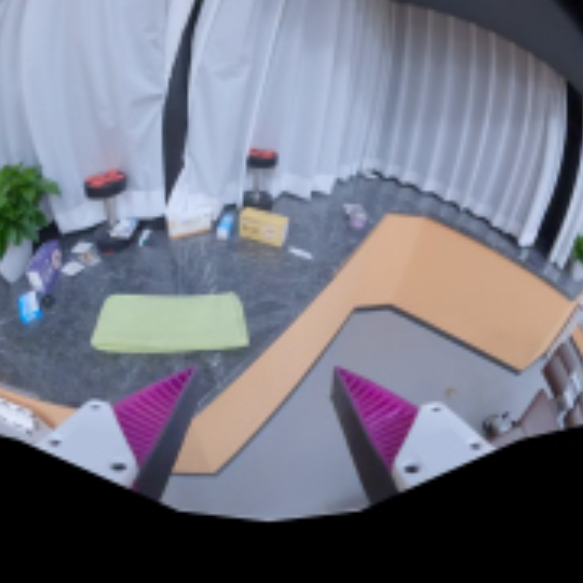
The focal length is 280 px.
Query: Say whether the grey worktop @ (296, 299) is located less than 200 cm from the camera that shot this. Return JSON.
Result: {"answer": true}
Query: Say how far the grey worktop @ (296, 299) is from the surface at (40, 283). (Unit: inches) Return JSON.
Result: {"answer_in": 32.4}
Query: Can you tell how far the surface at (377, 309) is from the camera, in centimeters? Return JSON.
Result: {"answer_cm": 219.7}
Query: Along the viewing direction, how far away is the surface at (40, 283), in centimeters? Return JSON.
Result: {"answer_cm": 61.9}
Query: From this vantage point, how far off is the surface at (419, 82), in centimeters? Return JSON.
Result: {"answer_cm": 145.0}
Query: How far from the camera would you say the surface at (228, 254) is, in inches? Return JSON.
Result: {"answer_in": 37.8}
